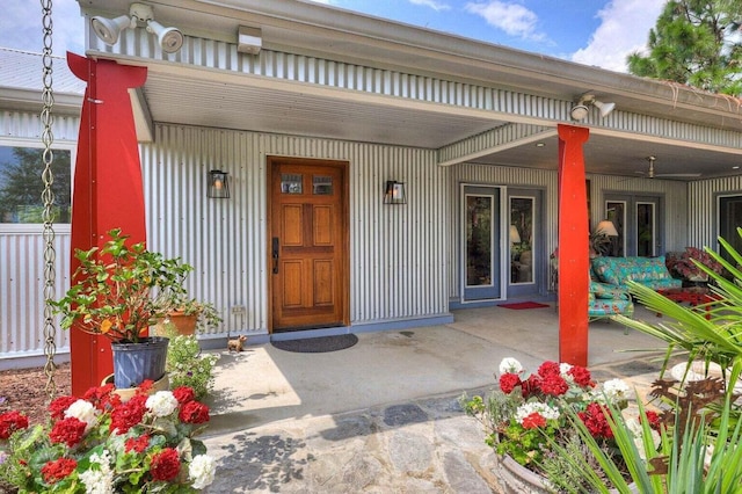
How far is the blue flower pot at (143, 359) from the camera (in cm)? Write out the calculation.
Edge pixels: (113, 362), (166, 362)
Real span ≈ 27.8 cm
Span in the image = 166 - 113 = 53 px
Focal length ≈ 380 px
Distance from the camera = focal length × real span / span in the image = 380 × 27.8 / 53 = 199.3 cm
